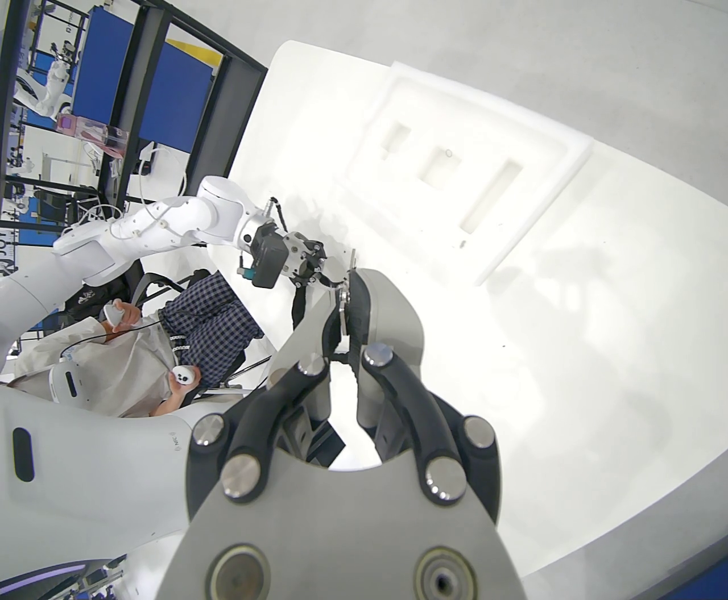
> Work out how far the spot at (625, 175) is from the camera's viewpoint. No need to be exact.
From the lens, the spot at (625, 175) is about 0.28 m away.
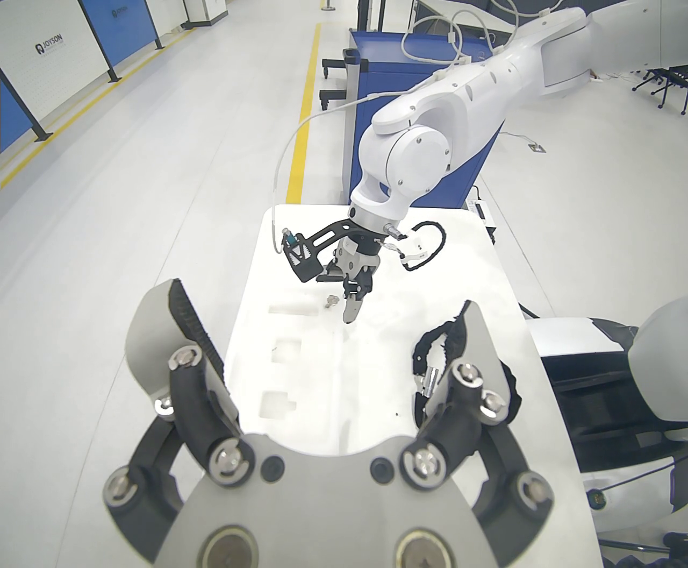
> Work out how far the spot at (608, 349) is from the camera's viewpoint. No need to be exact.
From the lens, the spot at (608, 349) is about 0.73 m away.
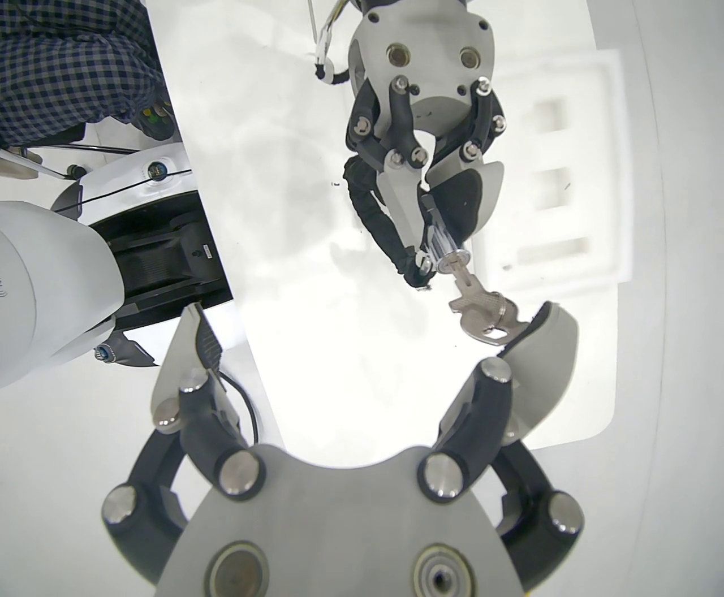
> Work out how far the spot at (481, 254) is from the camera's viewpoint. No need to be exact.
From the lens, the spot at (481, 254) is about 0.37 m away.
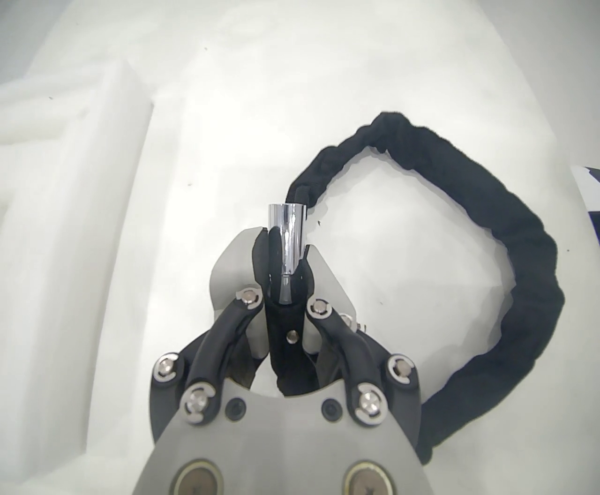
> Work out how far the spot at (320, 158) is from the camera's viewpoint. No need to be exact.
From the lens, the spot at (320, 158) is about 0.16 m away.
